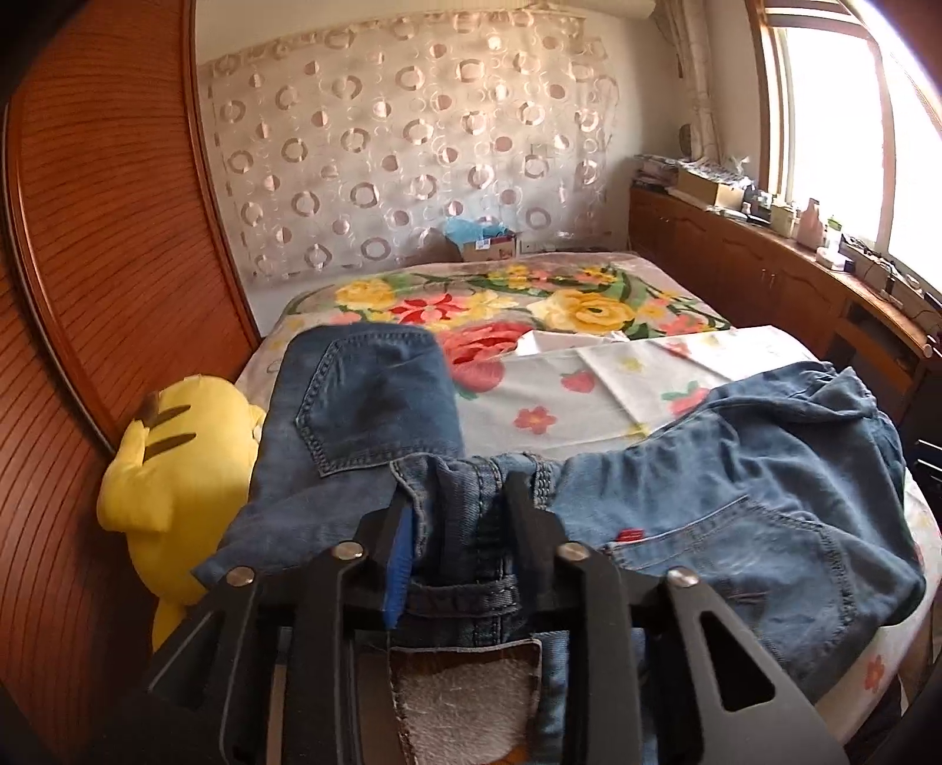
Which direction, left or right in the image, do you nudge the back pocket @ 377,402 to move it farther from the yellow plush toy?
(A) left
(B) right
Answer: (B) right
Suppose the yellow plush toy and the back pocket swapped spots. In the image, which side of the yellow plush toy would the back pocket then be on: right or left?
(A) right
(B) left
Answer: (B) left
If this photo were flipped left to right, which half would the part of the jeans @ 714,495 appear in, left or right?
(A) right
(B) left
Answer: (B) left
